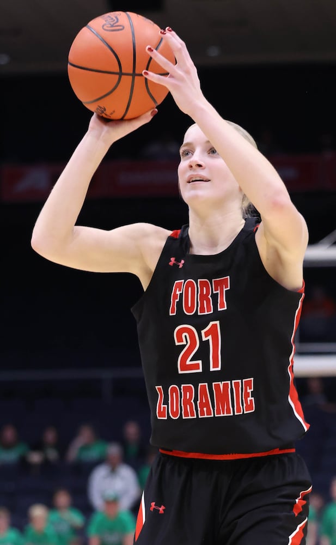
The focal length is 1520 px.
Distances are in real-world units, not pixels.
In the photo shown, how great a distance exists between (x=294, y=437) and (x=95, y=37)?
4.67 ft

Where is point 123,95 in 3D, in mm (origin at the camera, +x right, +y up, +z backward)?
(-138, 554, -4754)

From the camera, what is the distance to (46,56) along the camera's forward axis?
95.5 ft

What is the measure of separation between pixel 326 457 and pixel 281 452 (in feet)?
48.9

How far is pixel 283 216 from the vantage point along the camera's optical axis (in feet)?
13.7

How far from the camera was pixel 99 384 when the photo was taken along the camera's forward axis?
82.3ft

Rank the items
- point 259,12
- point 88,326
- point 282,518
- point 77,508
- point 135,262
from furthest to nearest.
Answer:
1. point 88,326
2. point 259,12
3. point 77,508
4. point 135,262
5. point 282,518

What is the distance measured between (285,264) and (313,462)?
15.0 metres

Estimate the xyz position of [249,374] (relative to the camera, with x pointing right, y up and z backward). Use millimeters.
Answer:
(239, -301, -4480)

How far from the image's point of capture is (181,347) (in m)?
4.63

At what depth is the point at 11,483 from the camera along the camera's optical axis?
19578 mm

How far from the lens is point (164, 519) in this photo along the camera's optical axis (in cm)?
446

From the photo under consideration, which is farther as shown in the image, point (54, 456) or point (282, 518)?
point (54, 456)

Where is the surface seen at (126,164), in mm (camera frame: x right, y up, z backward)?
(-708, 1849, -26000)

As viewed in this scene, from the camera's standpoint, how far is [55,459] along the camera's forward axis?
20.5 meters

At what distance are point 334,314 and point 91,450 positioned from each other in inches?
197

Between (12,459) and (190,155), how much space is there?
16.0m

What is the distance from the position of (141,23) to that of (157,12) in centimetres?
1935

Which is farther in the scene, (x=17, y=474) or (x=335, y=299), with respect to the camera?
(x=335, y=299)

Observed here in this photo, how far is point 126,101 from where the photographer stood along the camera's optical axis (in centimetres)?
478

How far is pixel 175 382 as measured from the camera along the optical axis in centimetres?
461

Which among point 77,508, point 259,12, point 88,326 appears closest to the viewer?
point 77,508
